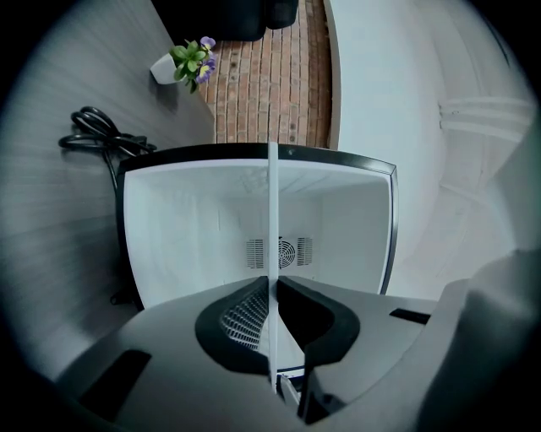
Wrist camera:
At what distance from the camera does point column 175, row 290 appear? [cm] A rough figure will do.
20
When you look at this picture and think about how far things are from the camera, which would you say is nearer, point column 265, row 164 or point column 204, row 288?
point column 265, row 164
Point column 368, row 287 is further than point column 177, row 165 by how much? [cm] A rough figure will do.
6
Is it the case that point column 291, row 117 is closer to the camera than point column 289, row 206? Yes or no?
No
Tell me the distance between point column 368, row 287 and point column 175, row 290. [cm] A rough figure will do.
38
Please determine how far apart point column 265, row 164 and point column 291, row 117 are. [cm] A rough figure will do.
68
